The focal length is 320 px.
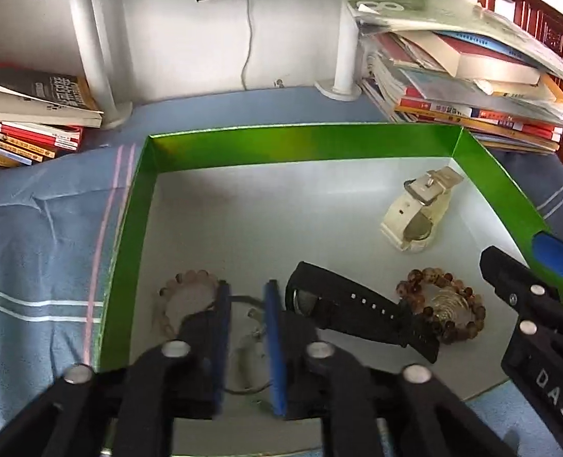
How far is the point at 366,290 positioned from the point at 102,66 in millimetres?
392

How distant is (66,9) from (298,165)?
0.398 metres

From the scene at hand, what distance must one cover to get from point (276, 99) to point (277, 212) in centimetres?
24.0

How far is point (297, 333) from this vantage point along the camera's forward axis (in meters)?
0.089

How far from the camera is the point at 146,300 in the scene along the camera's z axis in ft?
0.579

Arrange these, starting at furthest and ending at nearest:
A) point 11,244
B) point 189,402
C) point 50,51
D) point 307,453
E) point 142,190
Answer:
1. point 50,51
2. point 11,244
3. point 142,190
4. point 307,453
5. point 189,402

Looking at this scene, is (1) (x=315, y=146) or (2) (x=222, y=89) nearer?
(1) (x=315, y=146)

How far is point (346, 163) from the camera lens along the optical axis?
25.7 cm

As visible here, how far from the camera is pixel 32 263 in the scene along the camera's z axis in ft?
0.690

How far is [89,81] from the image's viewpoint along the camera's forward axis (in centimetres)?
32.2

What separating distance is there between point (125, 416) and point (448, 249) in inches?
10.30

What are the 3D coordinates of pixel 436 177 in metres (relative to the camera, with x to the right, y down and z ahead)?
(0.116, -0.036, 0.212)

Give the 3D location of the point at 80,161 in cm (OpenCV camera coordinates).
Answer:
(-22.0, -7.3, 29.4)

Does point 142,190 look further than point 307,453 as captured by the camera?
Yes

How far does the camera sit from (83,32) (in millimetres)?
270

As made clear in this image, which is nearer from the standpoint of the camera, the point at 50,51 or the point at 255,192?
the point at 255,192

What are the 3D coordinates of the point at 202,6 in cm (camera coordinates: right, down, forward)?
(-10.2, -30.9, 35.4)

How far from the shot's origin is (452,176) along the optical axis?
22.2 centimetres

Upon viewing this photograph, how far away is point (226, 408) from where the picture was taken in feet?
0.524

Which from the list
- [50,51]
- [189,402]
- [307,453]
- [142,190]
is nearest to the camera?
[189,402]

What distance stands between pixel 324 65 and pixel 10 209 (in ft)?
1.596

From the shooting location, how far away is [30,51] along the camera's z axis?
0.304 m

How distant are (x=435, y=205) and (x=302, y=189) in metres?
0.115
